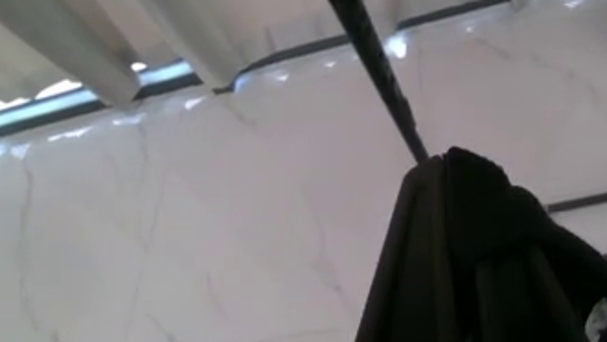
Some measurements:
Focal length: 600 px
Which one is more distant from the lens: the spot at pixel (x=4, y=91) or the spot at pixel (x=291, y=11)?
spot at pixel (x=4, y=91)
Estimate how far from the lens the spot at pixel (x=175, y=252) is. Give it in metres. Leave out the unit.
1.65
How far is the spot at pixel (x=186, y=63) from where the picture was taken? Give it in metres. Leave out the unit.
1.82
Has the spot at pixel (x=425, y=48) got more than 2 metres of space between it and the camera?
nope
